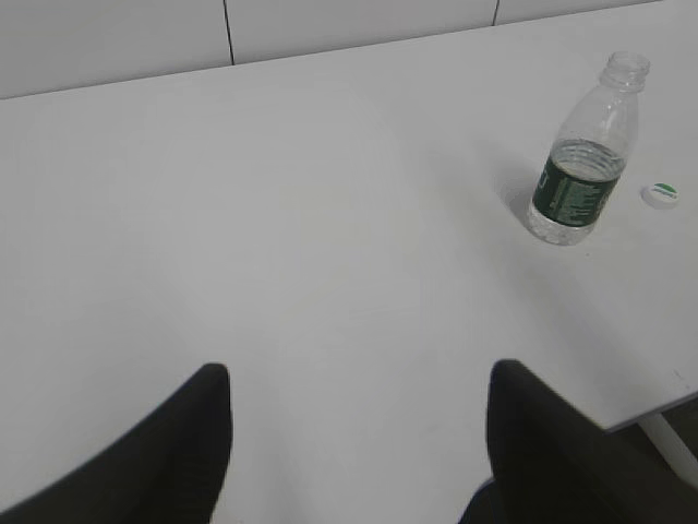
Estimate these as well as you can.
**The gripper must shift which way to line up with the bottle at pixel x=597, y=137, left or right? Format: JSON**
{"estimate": "right"}

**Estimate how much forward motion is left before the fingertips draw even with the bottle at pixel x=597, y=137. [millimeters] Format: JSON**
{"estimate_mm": 327}

